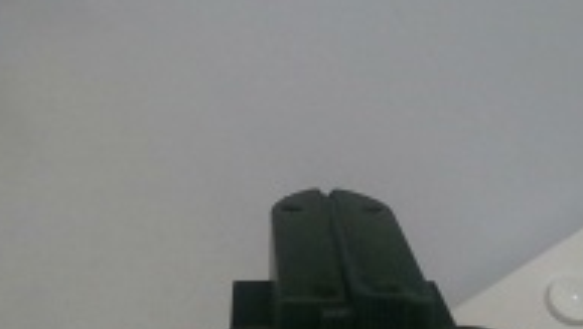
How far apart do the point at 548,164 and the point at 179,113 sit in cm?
15.0

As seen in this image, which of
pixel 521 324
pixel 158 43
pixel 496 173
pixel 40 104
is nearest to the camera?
pixel 521 324

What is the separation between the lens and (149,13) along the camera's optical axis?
32.0 centimetres

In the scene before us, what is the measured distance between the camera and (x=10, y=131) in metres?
0.273

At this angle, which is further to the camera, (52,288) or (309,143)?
(309,143)

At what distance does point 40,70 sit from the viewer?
295mm

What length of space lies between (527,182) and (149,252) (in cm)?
14.6

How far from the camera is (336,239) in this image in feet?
0.284

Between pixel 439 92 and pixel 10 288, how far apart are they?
189mm

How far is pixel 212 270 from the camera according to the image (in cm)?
23.2

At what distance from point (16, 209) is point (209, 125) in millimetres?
84

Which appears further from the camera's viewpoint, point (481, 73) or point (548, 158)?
point (481, 73)

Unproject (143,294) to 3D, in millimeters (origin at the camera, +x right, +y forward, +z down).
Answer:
(-52, 226, 46)

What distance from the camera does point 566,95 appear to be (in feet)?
0.937

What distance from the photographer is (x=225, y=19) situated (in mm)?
317

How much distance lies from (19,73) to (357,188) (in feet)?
0.532

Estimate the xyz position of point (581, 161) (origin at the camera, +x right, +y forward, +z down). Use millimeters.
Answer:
(113, 263, -1)

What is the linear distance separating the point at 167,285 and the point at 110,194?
4.7 centimetres

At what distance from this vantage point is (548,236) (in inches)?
9.51

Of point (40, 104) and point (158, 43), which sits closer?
point (40, 104)

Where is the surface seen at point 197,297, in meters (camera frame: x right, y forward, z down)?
(-0.033, 0.225, 0.046)

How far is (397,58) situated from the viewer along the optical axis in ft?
0.983

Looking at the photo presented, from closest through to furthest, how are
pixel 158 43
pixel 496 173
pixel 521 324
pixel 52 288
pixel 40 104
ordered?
pixel 521 324, pixel 52 288, pixel 496 173, pixel 40 104, pixel 158 43
